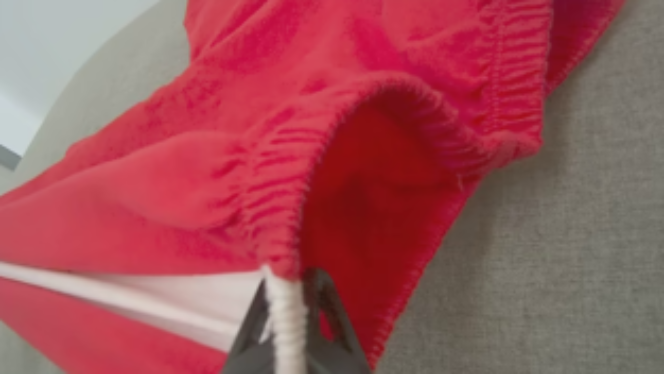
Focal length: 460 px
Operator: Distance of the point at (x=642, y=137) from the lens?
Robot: ~5.6 inches.
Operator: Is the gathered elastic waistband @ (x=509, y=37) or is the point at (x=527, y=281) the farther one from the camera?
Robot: The gathered elastic waistband @ (x=509, y=37).
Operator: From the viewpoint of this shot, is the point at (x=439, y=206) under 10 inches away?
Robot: Yes.
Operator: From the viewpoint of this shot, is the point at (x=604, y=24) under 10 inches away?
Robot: Yes.
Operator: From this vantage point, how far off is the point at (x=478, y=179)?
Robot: ~6.1 inches.
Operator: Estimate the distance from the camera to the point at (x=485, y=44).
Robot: ~6.5 inches.
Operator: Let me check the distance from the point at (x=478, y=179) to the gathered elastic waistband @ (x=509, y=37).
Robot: ~1.9 inches.
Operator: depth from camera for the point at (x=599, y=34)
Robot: ~6.6 inches.
